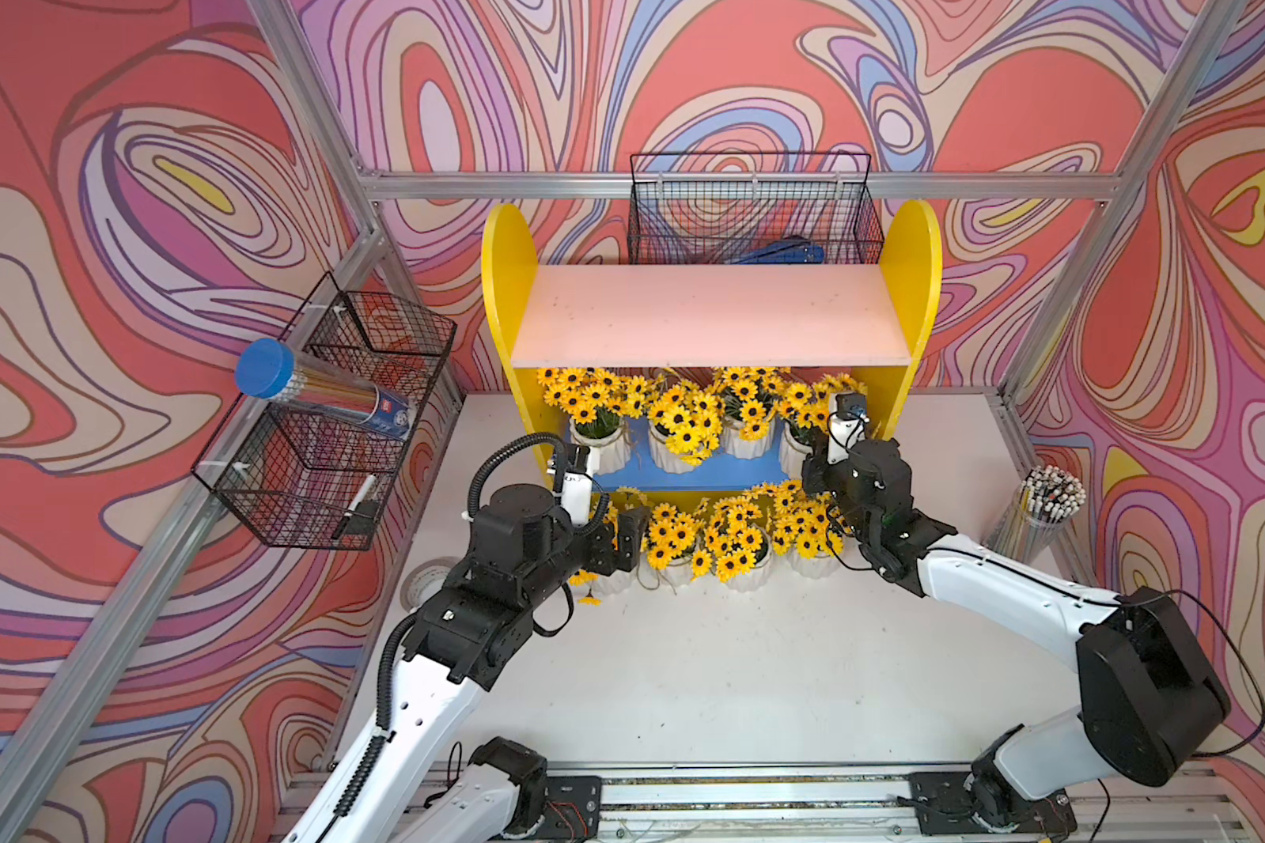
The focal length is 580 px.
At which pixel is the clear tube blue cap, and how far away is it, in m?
(267, 369), 0.640 m
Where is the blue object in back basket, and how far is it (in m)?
(794, 251), 0.903 m
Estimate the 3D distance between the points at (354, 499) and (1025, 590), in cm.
77.5
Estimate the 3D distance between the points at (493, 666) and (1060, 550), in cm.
95.3
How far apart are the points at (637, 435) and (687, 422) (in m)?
0.13
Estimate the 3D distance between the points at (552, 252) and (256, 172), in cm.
41.8
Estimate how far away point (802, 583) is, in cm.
95.3
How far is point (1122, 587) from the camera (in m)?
0.94
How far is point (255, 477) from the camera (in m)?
0.67
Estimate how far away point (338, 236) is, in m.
0.88
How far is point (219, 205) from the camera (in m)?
0.66
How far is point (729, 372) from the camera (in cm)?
85.3
